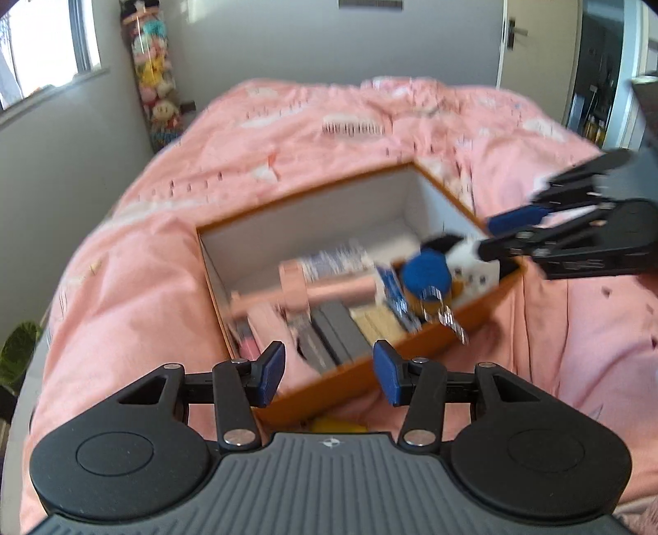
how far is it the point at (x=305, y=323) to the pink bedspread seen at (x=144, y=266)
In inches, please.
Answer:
7.5 inches.
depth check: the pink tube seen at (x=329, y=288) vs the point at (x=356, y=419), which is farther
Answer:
The pink tube seen at (x=329, y=288).
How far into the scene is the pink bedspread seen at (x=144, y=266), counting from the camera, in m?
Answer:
0.297 meters.
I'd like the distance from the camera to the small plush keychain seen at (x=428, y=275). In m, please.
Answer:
0.271 meters.
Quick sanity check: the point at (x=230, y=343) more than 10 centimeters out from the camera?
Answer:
Yes.
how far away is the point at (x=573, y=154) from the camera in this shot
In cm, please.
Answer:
68.4 centimeters.
